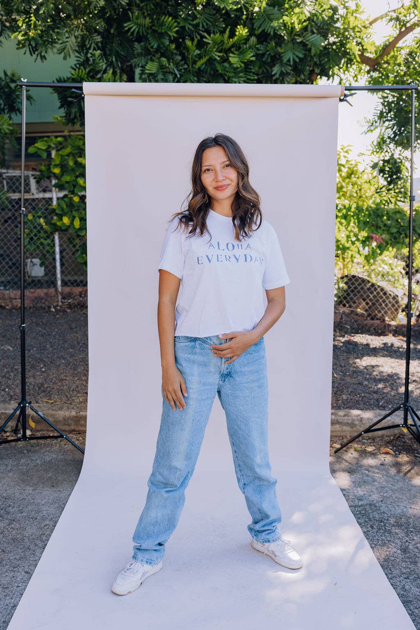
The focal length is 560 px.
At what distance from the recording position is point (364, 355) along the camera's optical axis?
5.47 meters

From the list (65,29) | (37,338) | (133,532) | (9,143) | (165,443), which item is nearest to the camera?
(165,443)

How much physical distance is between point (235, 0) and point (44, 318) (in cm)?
396

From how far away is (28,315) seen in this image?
22.3 ft

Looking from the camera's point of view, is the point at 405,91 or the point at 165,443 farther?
the point at 405,91

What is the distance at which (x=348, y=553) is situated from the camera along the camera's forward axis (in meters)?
2.54

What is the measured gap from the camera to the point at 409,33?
18.0 ft

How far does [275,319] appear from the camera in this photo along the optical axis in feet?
7.55

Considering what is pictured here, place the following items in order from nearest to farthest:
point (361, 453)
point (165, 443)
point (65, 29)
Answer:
point (165, 443) < point (361, 453) < point (65, 29)

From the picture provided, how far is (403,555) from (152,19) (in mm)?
4430

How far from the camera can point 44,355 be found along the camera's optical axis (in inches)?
209

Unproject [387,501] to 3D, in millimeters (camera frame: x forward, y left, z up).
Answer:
(2994, -946, -991)

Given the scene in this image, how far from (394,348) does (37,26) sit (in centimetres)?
445

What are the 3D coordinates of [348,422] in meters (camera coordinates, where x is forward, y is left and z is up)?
(3.88, -0.95, -0.74)

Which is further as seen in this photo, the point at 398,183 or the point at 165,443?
the point at 398,183

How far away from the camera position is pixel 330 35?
4.98 metres

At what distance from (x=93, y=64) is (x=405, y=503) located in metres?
4.39

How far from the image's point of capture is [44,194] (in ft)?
24.0

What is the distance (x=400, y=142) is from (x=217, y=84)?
282cm

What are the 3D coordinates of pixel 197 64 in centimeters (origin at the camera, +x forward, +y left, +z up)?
(482, 11, 214)

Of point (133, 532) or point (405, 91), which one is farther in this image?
point (405, 91)

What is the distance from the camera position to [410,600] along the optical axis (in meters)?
2.22

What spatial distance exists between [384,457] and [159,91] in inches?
101
